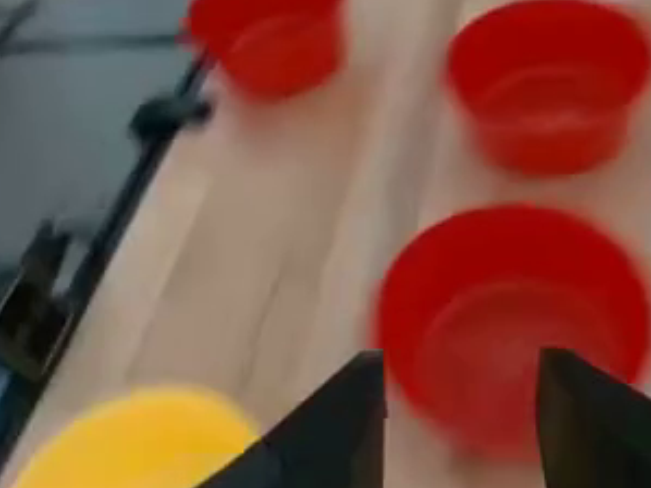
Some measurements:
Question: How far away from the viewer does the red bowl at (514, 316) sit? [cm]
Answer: 32.8cm

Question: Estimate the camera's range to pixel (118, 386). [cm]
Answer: 37.2cm

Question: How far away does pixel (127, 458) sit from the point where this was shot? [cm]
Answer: 31.6cm

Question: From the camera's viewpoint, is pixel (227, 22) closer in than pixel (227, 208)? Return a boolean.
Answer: false

